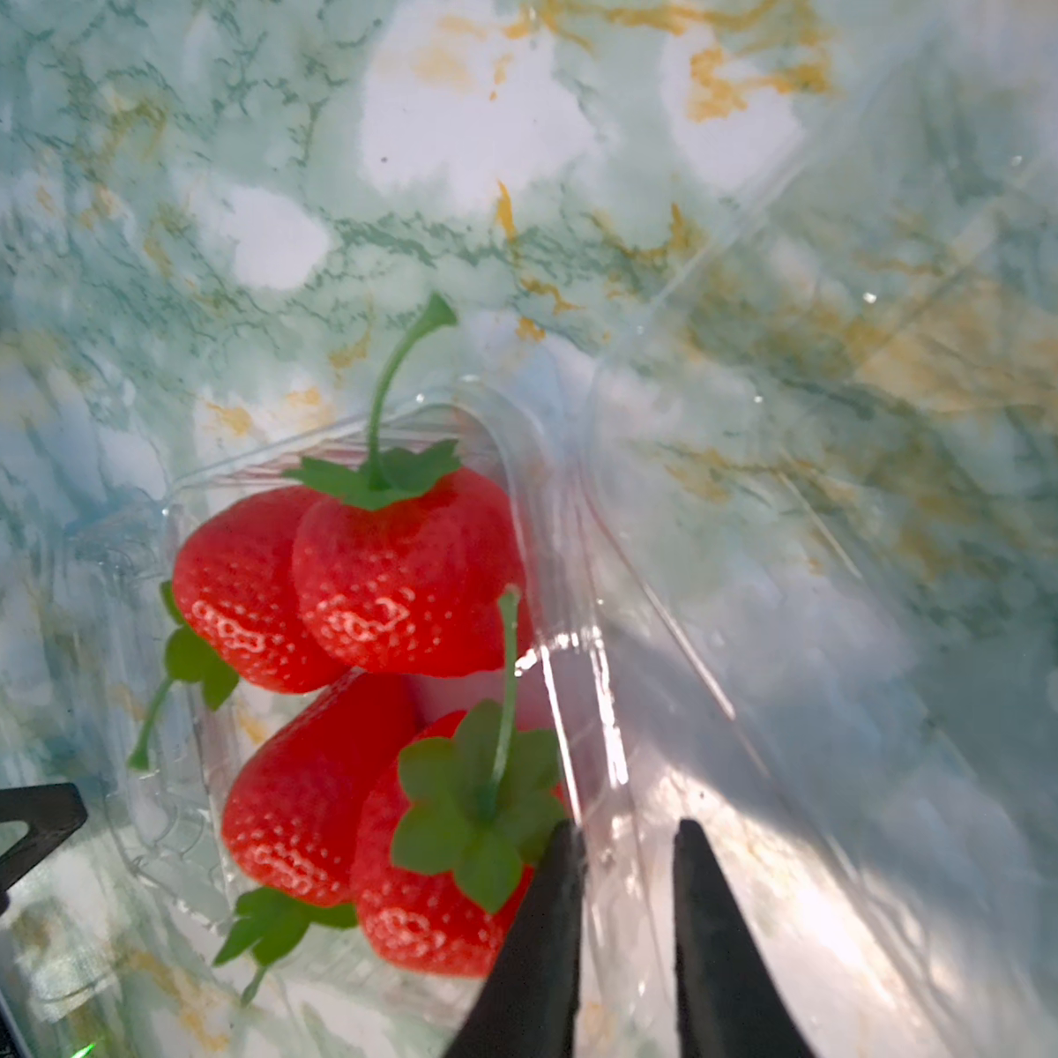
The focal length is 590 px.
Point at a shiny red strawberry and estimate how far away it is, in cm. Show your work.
Pixel: (239, 604)
Opposite edges: (240, 501), (269, 689)
Size in the image = sqrt((269 - 240)^2 + (689 - 501)^2) = 190 px
Real size ≈ 3.4 cm
Distance from the camera = focal length * real size / size in the image = 590 * 3.4 / 190 = 10.6 cm
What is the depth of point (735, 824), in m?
0.104
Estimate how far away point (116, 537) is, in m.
0.190
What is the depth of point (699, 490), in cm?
10.1
